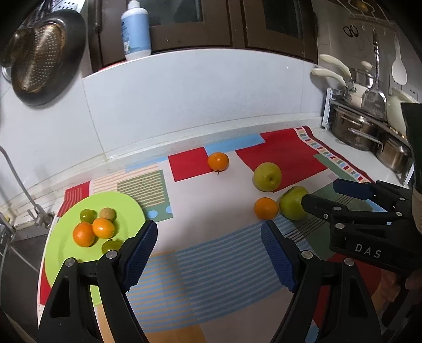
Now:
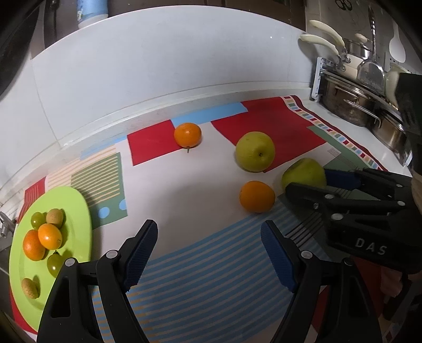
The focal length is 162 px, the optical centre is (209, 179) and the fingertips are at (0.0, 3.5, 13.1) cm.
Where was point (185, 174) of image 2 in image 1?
[216, 191]
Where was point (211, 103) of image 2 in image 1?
[235, 134]
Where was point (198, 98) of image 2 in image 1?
[225, 130]
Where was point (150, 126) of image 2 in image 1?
[187, 151]
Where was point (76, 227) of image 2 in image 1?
[127, 223]
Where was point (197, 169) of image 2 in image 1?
[225, 187]
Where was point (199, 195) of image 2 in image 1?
[226, 206]
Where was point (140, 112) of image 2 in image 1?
[179, 138]
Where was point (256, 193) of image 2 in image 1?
[266, 205]
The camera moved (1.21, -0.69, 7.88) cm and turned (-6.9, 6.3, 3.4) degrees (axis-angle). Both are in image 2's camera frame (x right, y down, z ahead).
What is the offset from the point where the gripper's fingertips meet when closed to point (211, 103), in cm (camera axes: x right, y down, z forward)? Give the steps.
Match in image 1: (235, 134)
Lens distortion: small
Without the rotation = (235, 134) rotated by (6.9, -6.3, -3.4) degrees = (214, 112)
Shift in y = 112 - 103 = 9 px, too small to triangulate
Depth ≈ 31.2 cm
Right of the camera ≈ 0.5 cm
Down from the camera ≈ -15.8 cm
From the fingertips = (right, down, depth) - fingertips = (0.5, -15.8, 31.2) - (0.0, 3.5, 13.1) = (0.5, -19.3, 18.1) cm
Between the fingers? no
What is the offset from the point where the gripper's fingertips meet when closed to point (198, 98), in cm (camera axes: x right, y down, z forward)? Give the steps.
Match in image 1: (225, 130)
Lens distortion: too large to triangulate
Depth ≈ 29.6 cm
Right of the camera ≈ -2.1 cm
Down from the camera ≈ -16.1 cm
From the fingertips = (right, down, depth) - fingertips = (-2.1, -16.1, 29.6) - (0.0, 3.5, 13.1) = (-2.1, -19.6, 16.5) cm
Between the fingers? no
